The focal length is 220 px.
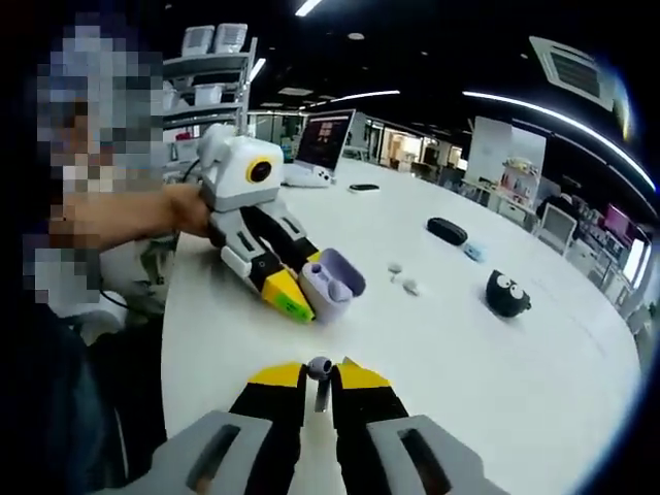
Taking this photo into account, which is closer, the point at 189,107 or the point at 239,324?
the point at 239,324

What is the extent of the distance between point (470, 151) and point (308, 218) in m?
5.103

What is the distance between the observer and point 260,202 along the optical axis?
213 mm

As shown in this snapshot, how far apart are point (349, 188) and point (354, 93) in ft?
17.648

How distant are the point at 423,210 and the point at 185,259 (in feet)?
1.814

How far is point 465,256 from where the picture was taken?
330 millimetres

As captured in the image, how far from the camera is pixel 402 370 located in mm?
148

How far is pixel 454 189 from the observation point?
401.5 cm

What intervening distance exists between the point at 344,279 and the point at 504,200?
2.972 meters

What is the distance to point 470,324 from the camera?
191mm

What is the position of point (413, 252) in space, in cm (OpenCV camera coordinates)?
(14.1, -1.3, 31.9)

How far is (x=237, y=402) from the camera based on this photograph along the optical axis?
0.211 feet

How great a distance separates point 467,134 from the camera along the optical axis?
377.0 cm

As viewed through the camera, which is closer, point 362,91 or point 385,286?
point 385,286

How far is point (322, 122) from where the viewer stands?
2.348ft

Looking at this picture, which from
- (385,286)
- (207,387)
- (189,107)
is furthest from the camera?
(189,107)

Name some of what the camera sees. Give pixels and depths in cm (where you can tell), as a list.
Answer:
- small earbud (321,367): 11.3 cm
- dark pouch (447,231): 37.2 cm
- lilac earbud case (331,284): 17.1 cm
- white desk (516,391)
- laptop (322,139): 71.3 cm

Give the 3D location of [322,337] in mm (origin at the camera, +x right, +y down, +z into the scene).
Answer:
(0, 64, 174)
